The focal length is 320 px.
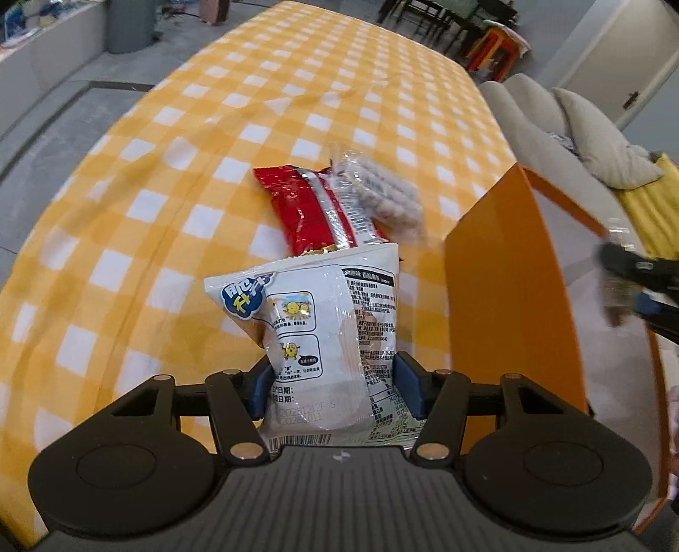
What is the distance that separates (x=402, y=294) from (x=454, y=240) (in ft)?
0.260

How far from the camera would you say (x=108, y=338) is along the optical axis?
15.4 cm

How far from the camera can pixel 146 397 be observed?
0.256 feet

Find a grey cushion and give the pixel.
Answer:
[602, 140]

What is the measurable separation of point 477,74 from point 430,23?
3.803 feet

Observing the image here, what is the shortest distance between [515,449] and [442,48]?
11.791 ft

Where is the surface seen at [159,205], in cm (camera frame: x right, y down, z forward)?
(-13.7, -6.1, 20.7)

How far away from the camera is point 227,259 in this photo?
0.208 m

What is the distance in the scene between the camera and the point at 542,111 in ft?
2.572

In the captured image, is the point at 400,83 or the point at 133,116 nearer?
the point at 133,116

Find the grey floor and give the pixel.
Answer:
(55, 140)

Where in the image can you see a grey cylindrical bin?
[129,25]

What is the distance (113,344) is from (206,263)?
0.273ft

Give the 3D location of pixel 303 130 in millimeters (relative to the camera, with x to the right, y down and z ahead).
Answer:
(-39, -160, 302)

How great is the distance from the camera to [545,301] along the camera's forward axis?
6.46 inches

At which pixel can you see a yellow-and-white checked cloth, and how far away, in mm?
(263, 127), 286 mm

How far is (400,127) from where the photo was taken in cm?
37.6

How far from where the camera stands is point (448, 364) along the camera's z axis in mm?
230

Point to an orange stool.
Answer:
(496, 46)

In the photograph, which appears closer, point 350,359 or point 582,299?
point 350,359

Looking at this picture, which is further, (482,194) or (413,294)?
(482,194)

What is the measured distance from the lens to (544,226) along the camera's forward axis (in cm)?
17.8

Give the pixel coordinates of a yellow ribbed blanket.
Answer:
(649, 208)
